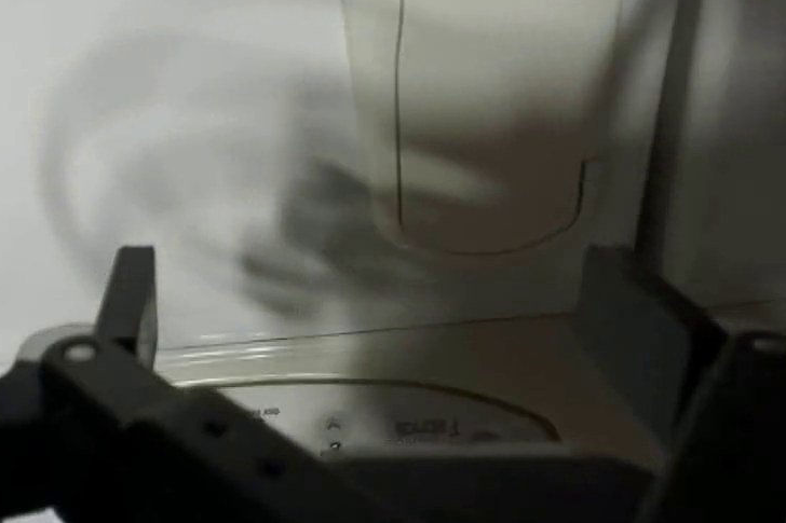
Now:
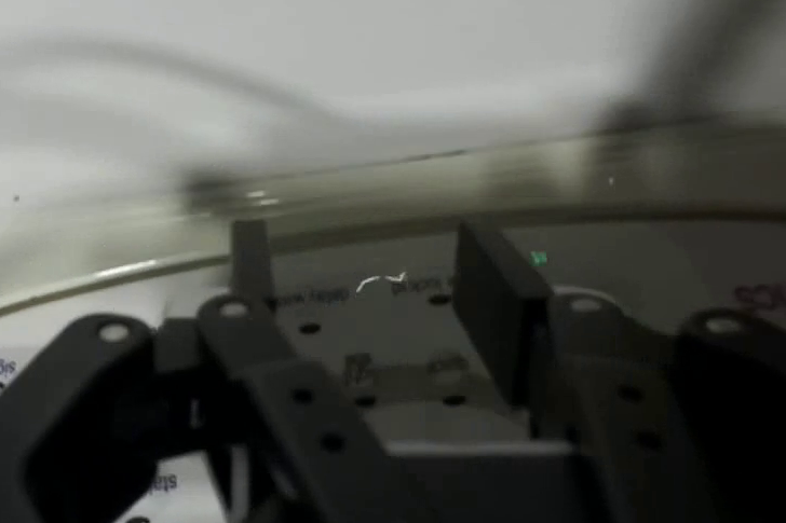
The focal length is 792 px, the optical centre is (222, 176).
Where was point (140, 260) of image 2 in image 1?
hidden
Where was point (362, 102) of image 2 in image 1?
[227, 316]
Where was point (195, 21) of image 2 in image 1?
hidden
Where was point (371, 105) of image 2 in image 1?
[233, 317]
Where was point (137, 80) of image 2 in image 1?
hidden
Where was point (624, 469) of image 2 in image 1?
on the gripper
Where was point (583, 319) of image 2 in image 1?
on the gripper
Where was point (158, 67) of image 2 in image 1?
hidden
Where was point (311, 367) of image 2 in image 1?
on the gripper
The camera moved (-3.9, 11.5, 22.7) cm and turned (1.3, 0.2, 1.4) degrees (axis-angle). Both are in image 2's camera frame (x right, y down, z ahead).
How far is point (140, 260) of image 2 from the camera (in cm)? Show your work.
In image 1: hidden, so can't triangulate
Estimated depth ≈ 24.4 cm
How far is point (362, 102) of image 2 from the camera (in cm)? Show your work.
In image 1: (227, 316)
Lens distortion: small
Corrected for the turn = (227, 316) rotated by (-1.3, -0.2, -1.4) degrees = (228, 334)
Shift in y = 334 - 102 = 232 px
Pixels from centre = 334 - 176 = 158 px
Depth = (focal length × move down - pixels from centre × move ahead) / shift = (792 × 11.5 - 158 × 22.7) / 232 = (9108 - 3586.6) / 232 = 5521.4 / 232 = 23.8 cm
